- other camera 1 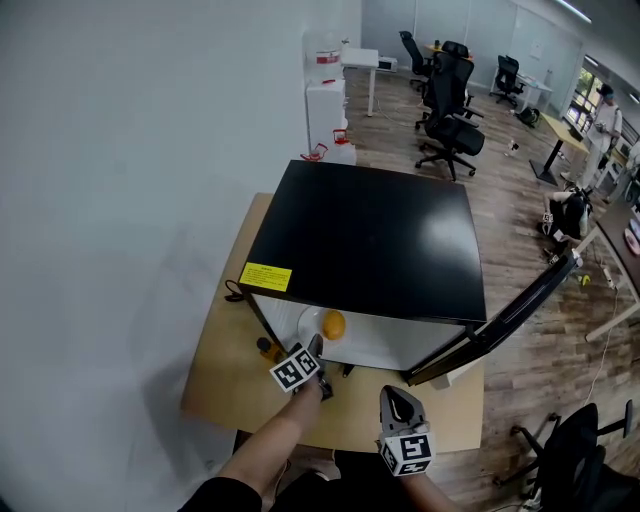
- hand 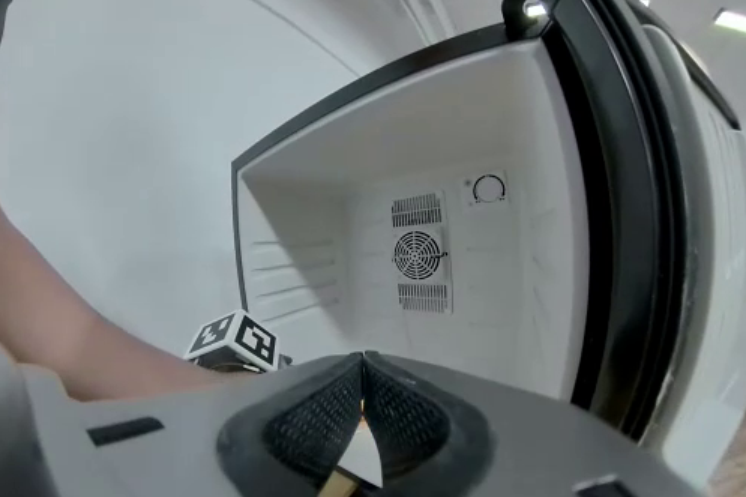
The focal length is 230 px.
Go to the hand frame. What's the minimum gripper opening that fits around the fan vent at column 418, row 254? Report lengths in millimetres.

79

